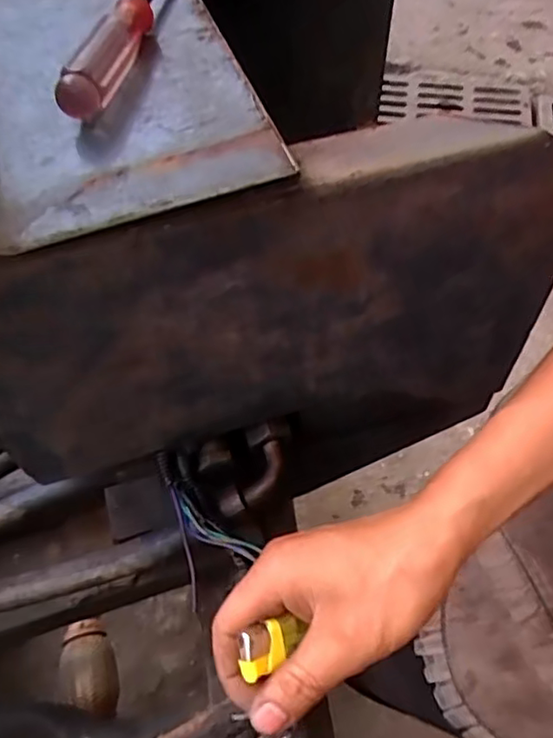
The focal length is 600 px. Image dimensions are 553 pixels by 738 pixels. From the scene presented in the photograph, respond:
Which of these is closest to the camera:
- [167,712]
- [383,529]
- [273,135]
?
[273,135]

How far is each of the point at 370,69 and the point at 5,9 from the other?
11.31 inches

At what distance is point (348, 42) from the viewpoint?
19.03 inches

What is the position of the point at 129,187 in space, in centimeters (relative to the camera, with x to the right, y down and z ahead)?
(-6.1, -7.6, 25.0)

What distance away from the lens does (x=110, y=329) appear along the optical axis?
28.8 centimetres

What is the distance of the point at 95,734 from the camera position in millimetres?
660

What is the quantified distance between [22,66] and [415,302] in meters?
0.248

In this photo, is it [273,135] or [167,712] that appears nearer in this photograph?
[273,135]

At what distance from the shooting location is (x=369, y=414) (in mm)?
457

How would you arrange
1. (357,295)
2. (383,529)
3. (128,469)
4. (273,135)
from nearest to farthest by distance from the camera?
(273,135), (383,529), (357,295), (128,469)

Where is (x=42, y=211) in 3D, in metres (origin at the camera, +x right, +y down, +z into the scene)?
(-0.096, -0.065, 0.247)

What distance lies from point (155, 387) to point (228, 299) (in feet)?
0.247

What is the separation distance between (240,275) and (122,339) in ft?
0.219

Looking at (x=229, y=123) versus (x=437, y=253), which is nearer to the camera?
(x=229, y=123)

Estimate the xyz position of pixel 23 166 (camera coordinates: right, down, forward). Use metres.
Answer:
(-0.114, -0.091, 0.268)

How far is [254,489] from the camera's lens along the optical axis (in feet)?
1.362

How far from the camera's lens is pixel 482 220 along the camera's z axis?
0.310m

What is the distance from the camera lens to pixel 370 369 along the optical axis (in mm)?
403

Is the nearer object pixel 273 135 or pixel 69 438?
pixel 273 135

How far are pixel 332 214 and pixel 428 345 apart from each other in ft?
0.508

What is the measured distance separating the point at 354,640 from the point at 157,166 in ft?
0.745

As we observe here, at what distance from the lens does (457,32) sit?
2329mm

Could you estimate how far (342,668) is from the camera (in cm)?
27.8
